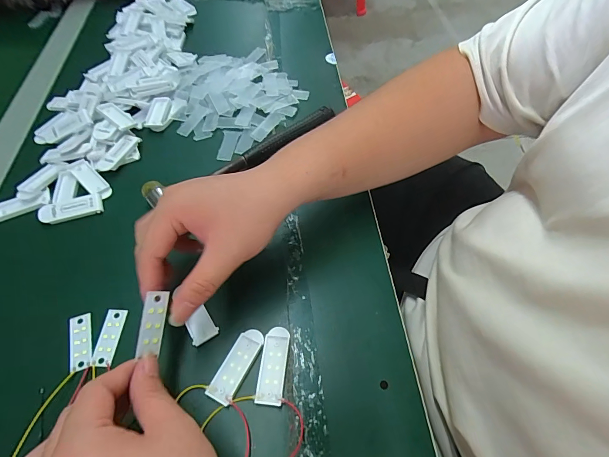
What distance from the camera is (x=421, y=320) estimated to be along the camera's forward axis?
1.085ft

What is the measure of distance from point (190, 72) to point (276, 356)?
38.7cm

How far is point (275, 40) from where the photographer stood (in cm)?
53.0

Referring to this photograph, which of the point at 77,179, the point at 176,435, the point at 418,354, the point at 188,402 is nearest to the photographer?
the point at 176,435

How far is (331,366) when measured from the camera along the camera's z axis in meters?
0.272

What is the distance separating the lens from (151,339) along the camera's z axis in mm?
232

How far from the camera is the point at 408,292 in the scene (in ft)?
1.171

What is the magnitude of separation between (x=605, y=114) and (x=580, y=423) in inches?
6.52

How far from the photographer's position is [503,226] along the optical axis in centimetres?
27.5

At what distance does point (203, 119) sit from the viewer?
0.426 metres

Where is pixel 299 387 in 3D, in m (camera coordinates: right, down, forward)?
(-0.003, 0.121, 0.262)

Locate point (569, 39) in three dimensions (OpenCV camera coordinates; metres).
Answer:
(0.186, -0.132, 0.242)

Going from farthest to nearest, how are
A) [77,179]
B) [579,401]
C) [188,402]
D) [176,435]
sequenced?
[77,179], [188,402], [176,435], [579,401]

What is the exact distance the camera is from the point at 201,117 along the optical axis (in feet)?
1.402

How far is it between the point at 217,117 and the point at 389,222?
0.916 feet

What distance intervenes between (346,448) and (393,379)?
0.060m

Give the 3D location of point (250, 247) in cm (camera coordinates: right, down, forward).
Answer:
(-3.8, 1.3, 24.4)

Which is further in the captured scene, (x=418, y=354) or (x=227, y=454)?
(x=418, y=354)

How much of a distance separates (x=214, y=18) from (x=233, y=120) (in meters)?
0.272

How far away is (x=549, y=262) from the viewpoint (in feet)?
0.689

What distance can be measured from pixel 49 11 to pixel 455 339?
0.779 metres

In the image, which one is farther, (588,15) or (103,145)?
(103,145)

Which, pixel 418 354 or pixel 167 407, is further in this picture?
pixel 418 354
